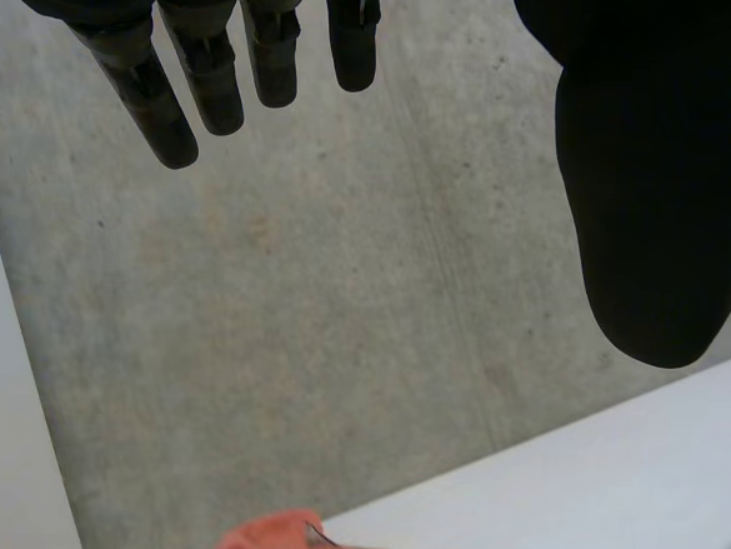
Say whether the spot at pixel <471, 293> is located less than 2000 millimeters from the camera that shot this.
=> Yes.
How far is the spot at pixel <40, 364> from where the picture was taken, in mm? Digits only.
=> 616
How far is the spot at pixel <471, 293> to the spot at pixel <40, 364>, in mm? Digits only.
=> 587
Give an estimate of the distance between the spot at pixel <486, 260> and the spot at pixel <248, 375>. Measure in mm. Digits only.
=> 385
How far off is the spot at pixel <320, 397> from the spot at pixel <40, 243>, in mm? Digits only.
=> 416
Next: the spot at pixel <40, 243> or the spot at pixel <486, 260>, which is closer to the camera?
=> spot at pixel <40, 243>
